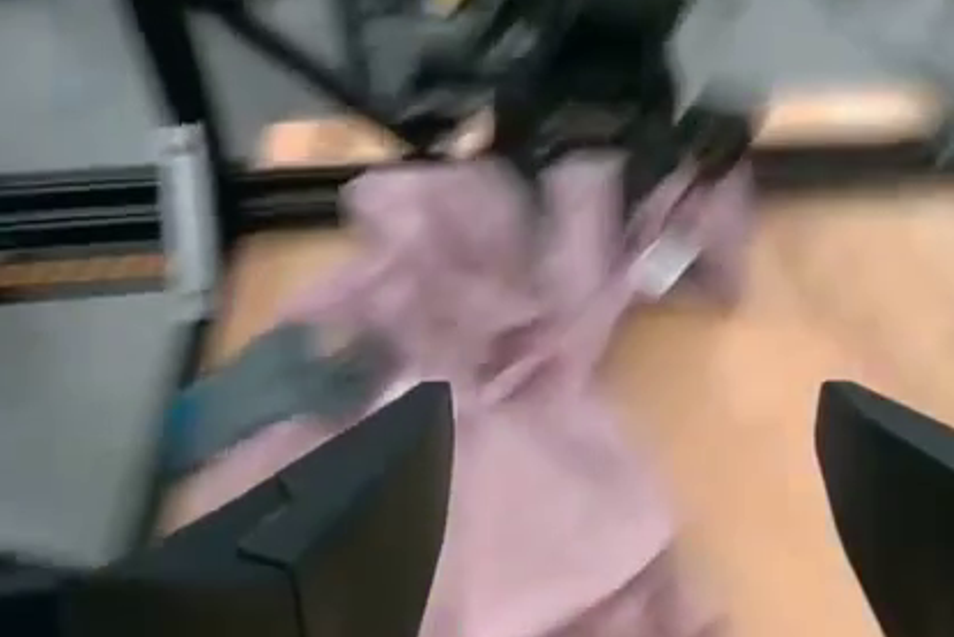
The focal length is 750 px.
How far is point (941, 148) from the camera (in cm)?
74.7
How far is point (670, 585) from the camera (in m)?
0.424
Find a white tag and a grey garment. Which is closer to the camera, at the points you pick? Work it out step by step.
White tag: at (656, 272), depth: about 60.2 cm
Grey garment: at (288, 380), depth: about 47.5 cm
Comparison: 47.5 < 60.2
Answer: grey garment
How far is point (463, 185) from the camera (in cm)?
58.6
